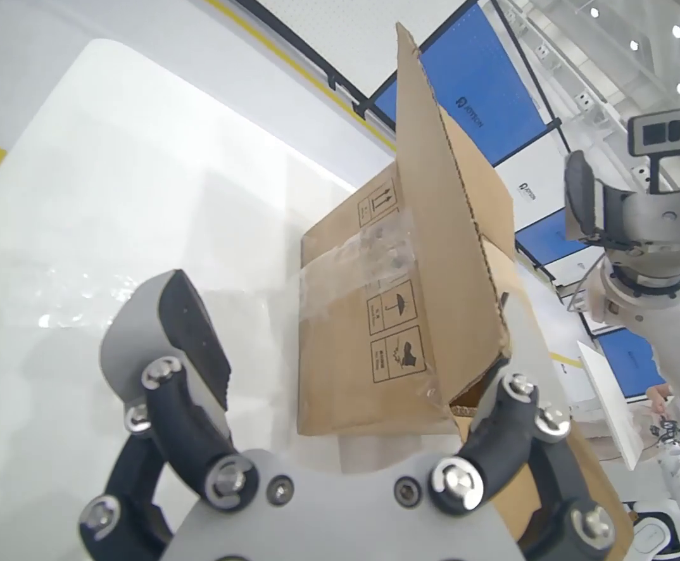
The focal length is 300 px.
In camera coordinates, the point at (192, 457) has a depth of 6 cm.
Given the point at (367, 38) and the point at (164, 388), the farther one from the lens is the point at (367, 38).
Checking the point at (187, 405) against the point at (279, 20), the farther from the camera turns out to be the point at (279, 20).
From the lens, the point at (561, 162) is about 283 cm away.
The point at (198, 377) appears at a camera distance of 8 cm.
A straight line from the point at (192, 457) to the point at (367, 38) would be 251 cm long.
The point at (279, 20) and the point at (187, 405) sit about 246 cm from each other.
